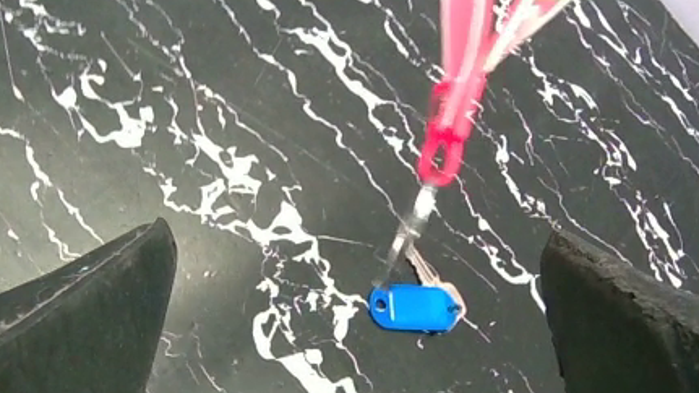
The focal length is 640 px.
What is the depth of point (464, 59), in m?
0.137
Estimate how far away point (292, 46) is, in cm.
35.5
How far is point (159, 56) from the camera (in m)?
0.309
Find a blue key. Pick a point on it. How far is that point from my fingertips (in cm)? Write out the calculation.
Where the fingertips would meet: at (353, 246), depth ~ 14.9 cm
Blue key: at (399, 307), depth ~ 30.9 cm
Ahead = object depth - fingertip depth = 30.9 - 14.9 = 16.0 cm
Right of the fingertips ~ 2.0 cm
Down from the fingertips ~ 5.0 cm
Distance = sqrt(ahead**2 + right**2 + down**2) = sqrt(16.0**2 + 2.0**2 + 5.0**2) = 16.9 cm
